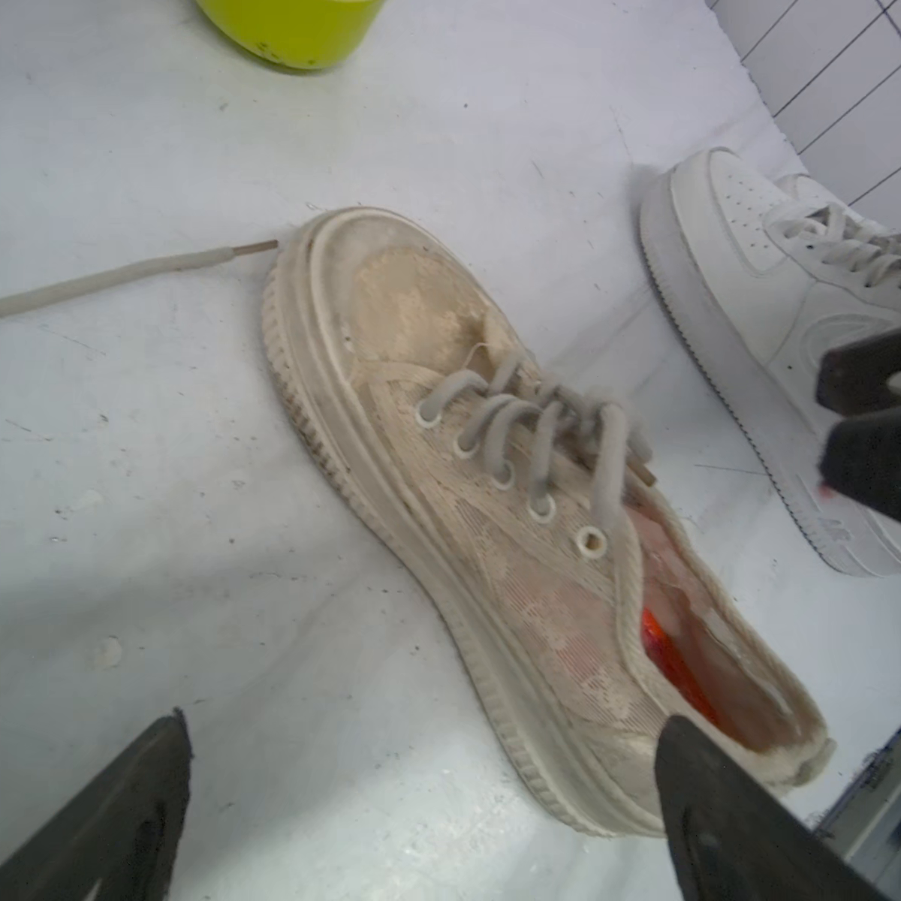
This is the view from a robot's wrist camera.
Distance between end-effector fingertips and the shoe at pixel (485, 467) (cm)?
7.7 centimeters.
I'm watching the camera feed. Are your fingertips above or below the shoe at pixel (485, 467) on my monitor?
Below.
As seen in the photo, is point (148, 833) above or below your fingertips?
Below.
